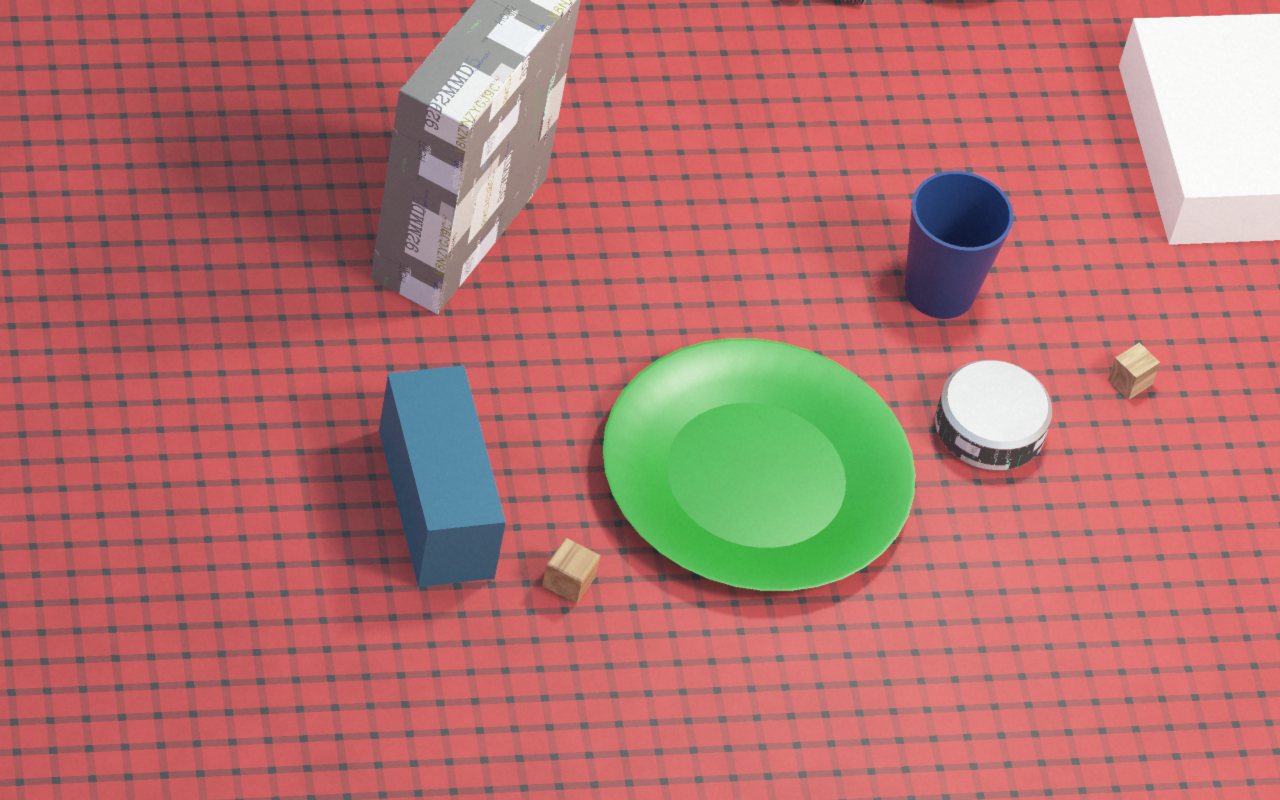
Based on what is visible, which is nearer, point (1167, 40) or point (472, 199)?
point (472, 199)

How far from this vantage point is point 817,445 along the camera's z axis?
159.59 inches

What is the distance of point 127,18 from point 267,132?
155mm

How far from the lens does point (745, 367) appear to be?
13.382ft

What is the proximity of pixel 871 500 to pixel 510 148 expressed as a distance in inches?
14.89

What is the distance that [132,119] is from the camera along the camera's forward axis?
4.163 meters

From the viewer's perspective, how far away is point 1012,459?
4.054m

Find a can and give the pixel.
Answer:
(993, 415)

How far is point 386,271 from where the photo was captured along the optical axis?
4.082 metres

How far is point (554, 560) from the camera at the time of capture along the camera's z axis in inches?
154.46

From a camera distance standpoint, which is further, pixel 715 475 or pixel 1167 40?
pixel 1167 40

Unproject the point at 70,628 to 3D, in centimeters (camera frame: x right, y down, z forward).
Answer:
(-40.8, 16.4, 386.4)

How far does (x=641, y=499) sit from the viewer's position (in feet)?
13.083

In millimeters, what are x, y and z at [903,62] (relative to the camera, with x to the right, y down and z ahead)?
(211, -270, 4309)

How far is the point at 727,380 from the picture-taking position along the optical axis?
4.072 meters

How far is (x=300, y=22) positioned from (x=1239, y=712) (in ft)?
3.047

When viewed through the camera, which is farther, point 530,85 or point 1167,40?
point 1167,40

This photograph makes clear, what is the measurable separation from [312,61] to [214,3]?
9.5cm
